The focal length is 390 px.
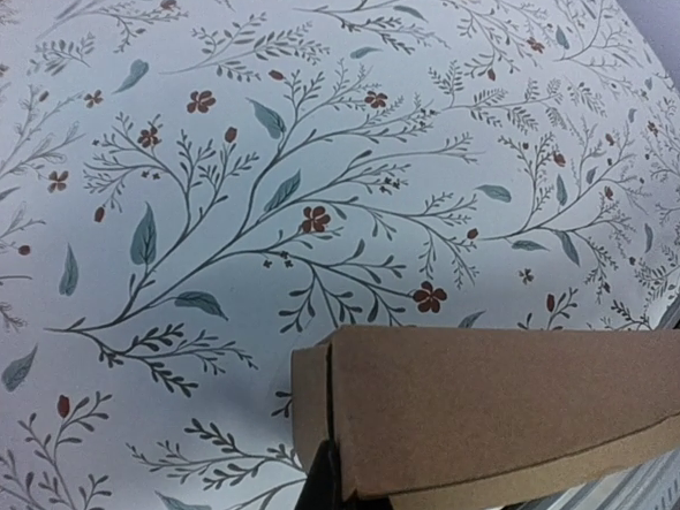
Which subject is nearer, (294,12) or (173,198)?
(173,198)

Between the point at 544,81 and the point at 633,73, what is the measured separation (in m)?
0.175

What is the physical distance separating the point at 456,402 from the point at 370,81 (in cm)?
20.5

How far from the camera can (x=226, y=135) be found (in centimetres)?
20.3

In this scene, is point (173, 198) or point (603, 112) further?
point (603, 112)

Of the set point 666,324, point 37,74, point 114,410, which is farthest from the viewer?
point 666,324

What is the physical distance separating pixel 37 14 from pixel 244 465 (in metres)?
0.332

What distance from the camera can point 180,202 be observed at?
190 mm

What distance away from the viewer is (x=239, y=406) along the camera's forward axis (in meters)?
0.174

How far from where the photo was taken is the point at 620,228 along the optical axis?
0.255 metres

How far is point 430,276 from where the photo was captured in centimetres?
20.9

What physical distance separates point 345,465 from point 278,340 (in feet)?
0.391

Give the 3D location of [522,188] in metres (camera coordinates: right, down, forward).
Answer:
(0.121, -0.044, 0.238)

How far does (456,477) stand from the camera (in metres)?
0.067

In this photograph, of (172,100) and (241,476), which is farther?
(172,100)

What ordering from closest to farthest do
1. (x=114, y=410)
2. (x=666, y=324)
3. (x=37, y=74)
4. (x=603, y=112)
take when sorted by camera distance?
(x=114, y=410) → (x=37, y=74) → (x=666, y=324) → (x=603, y=112)

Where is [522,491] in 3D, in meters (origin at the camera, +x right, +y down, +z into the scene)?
(0.043, 0.056, 0.075)

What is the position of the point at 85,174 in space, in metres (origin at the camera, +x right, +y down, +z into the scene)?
(-0.139, -0.044, 0.181)

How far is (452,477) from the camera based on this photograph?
67 millimetres

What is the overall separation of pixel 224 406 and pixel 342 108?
17.6 centimetres

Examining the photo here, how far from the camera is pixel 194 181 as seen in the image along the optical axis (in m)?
0.193

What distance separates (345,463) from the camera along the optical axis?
0.071 metres

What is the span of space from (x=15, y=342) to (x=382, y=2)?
323mm
